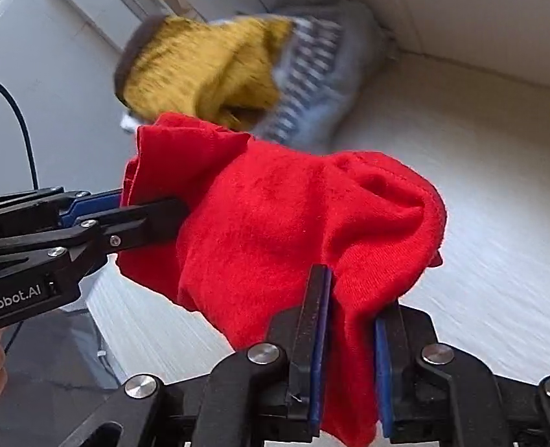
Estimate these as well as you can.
1. Tell me how far into the scene the spot at <203, 111> sits, measured from the camera.
27.1 centimetres
2. Find the distance between the spot at <203, 111> and the spot at <458, 22>.
19.3 centimetres
3. Tell me if the spot at <458, 22> is nearer to the camera than 10 centimetres.
no
